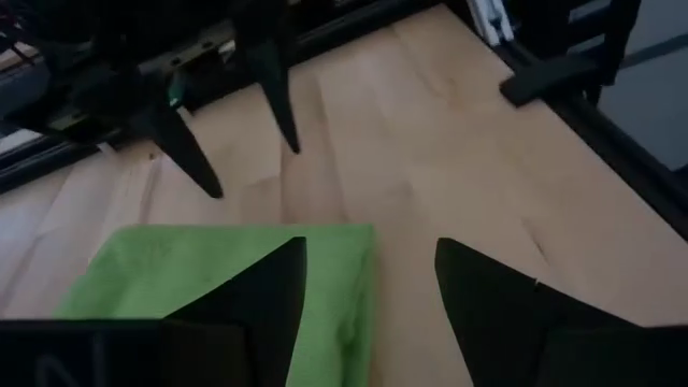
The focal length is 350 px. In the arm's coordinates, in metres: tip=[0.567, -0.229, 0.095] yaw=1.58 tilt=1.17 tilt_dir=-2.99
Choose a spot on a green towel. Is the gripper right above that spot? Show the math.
Green towel: pixel (161, 263)
Where the gripper would land: (422, 353)
Error right in the picture: about -0.159 m
Error up in the picture: about 0.068 m
Picture right, in the arm's axes = (cos(yaw), sin(yaw)) = (cos(1.58), sin(1.58)) = (-0.009, 1.000)
Picture up, in the arm's axes = (-sin(yaw), cos(yaw)) = (-1.000, -0.009)
Move = error right * picture right + error up * picture up = -0.159 * (-0.009, 1.000) + 0.068 * (-1.000, -0.009) = (-0.067, -0.160) m
Target = tip + move = (0.567, -0.229) + (-0.067, -0.160) = (0.500, -0.389) m
Distance to move = sqrt((-0.067)^2 + (-0.160)^2) = 0.173 m
Lined up (within 0.02 m)? 0.173 >= 0.02, so no
